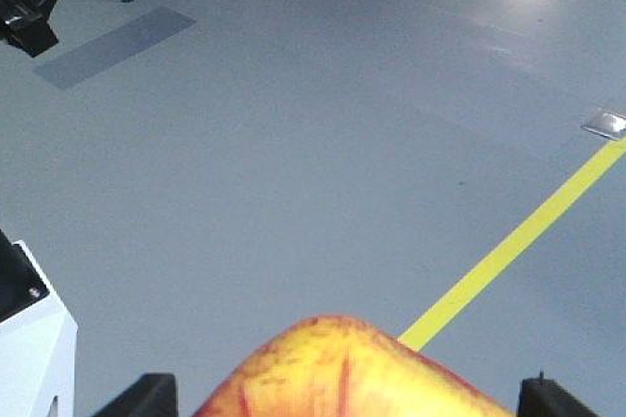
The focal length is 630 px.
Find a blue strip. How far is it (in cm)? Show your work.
Position in the image: (80, 64)
Opposite edges: (47, 80), (181, 14)
Span in the image = √((181 - 47)² + (80 - 14)²) = 149 px
True span ≈ 60.4 cm
Distance from the camera = focal length × true span / span in the image = 630 × 60.4 / 149 = 255.4 cm
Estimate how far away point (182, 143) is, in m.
2.004
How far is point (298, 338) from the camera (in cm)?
10.2
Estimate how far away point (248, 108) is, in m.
2.101
